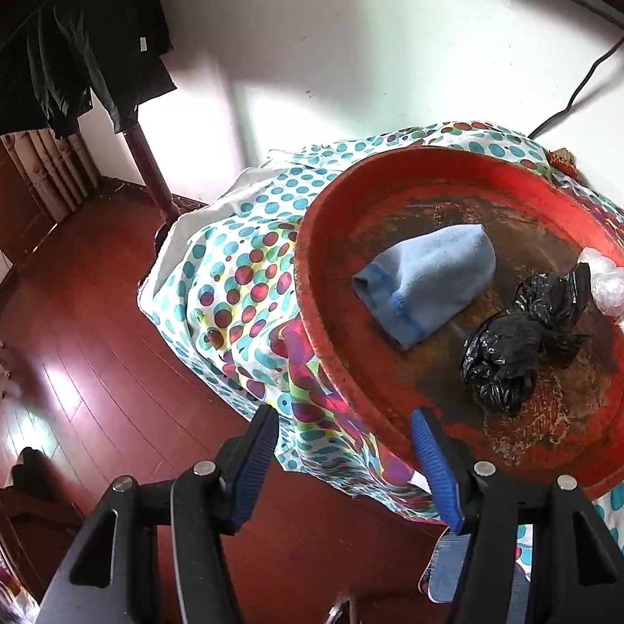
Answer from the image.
Operator: Verify: width of the light blue cloth > 0.1 meters?
Robot: no
Operator: Tell me which of the crumpled black plastic bag and the big worn red basin sits nearer to the lens.
Robot: the crumpled black plastic bag
Operator: From this vantage point, how far off is the light blue cloth, in m?
Robot: ~0.174 meters
